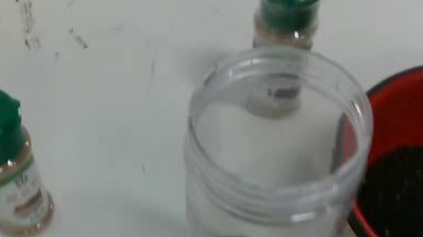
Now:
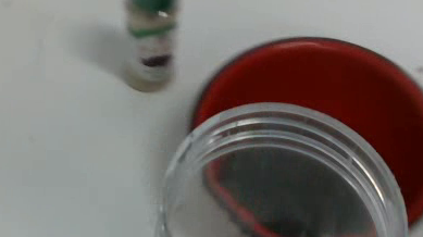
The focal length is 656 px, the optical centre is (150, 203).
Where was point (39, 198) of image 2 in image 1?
[155, 234]
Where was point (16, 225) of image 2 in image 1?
out of view
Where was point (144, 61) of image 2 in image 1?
[274, 85]
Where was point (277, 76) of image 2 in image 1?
out of view
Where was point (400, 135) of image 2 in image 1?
out of view
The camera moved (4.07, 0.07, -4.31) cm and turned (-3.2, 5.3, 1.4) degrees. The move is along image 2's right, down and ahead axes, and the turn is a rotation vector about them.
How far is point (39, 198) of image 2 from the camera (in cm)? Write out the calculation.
Same point in image 1: (155, 234)
Lens distortion: small
With the camera's turn undone = (155, 234) rotated by (3.2, -5.3, -1.4) degrees = (95, 198)
Shift in x = 95 - 39 = 56 px
Pixels from centre = 95 - 150 = -55 px
Depth = (focal length * move right - pixels from centre * move ahead) / shift = (656 * 4.07 - (-55) * (-4.31)) / 56 = (2669.92 - 237.05) / 56 = 2432.87 / 56 = 43.4 cm
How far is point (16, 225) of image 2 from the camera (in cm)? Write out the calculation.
Same point in image 1: out of view, so can't triangulate
Estimated depth ≈ 43.4 cm
